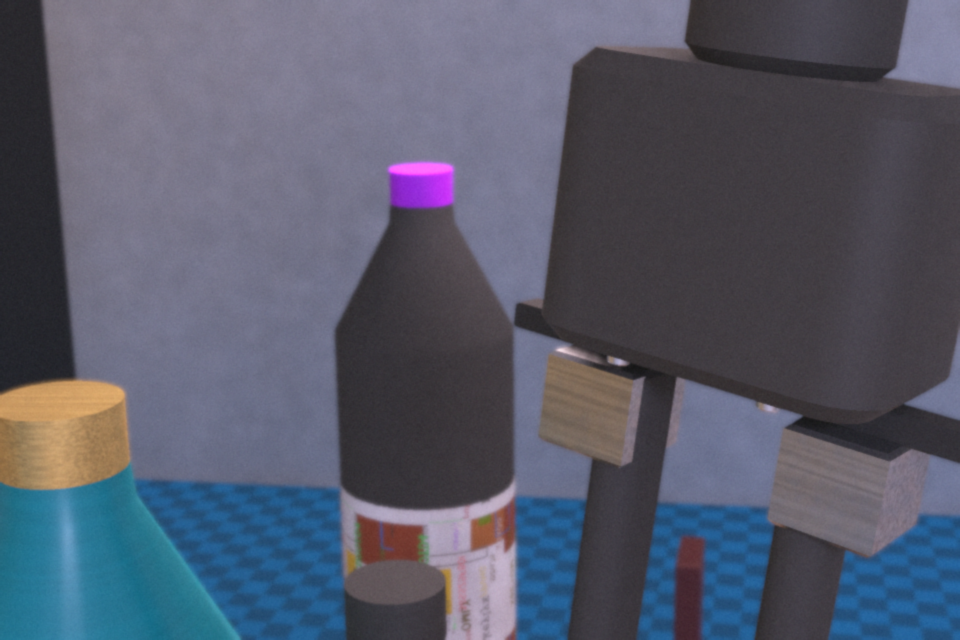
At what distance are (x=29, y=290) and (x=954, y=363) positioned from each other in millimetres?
2230

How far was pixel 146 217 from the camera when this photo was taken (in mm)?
3319

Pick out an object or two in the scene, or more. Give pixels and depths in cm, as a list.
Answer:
- bottle (430,410): 63.8 cm

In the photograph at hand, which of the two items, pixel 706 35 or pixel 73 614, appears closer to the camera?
pixel 706 35

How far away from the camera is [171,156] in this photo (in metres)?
3.271

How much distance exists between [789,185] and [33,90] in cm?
145.2

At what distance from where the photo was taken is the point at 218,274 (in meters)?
3.330

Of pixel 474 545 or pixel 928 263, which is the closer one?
pixel 928 263

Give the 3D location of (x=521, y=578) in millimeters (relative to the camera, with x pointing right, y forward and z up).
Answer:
(88, 2914, -549)

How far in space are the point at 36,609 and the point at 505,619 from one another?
41.3 cm

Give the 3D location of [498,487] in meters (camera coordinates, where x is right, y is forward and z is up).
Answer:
(0.009, 0.667, -0.081)

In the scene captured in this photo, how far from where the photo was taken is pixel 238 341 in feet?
11.044

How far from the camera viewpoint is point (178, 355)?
3.399 metres

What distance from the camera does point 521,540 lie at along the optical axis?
3.105 metres

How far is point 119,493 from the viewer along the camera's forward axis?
12.31 inches

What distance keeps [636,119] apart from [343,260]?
3.033 m

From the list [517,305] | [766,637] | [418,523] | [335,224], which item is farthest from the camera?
[335,224]

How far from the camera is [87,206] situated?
3.334 meters
